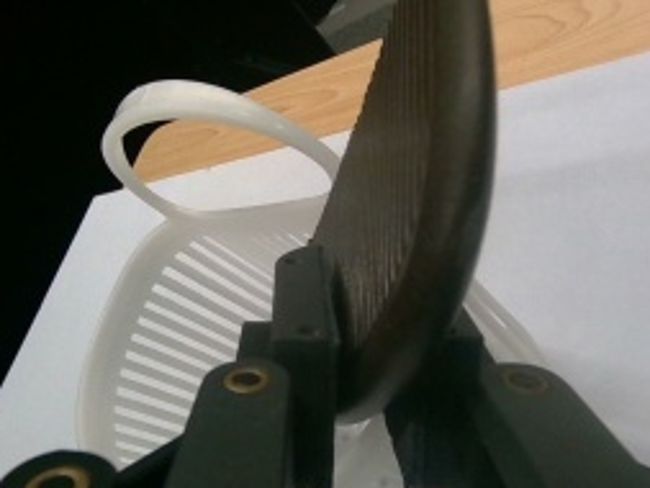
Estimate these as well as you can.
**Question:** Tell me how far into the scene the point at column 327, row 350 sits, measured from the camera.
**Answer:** ~7.7 centimetres.

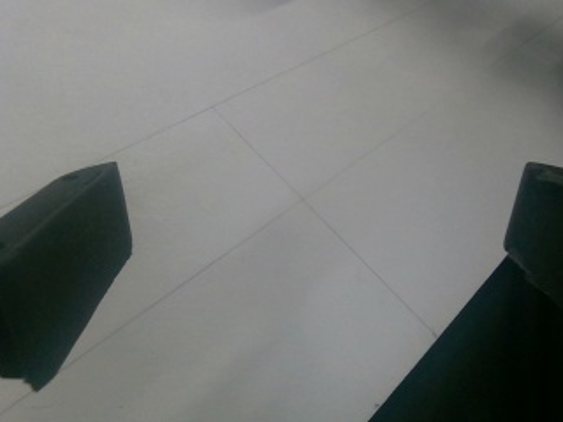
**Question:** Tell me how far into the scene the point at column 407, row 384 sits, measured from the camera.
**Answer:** ~18.8 centimetres.

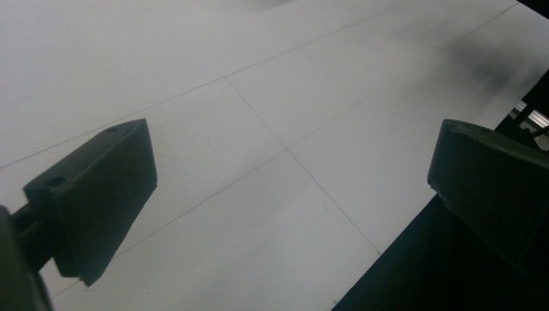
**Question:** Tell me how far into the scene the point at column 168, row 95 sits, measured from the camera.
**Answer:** ~23.9 centimetres.

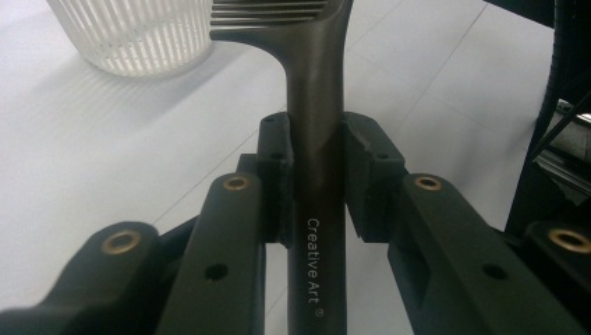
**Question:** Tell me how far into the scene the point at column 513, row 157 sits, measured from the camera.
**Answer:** ~27.3 centimetres.

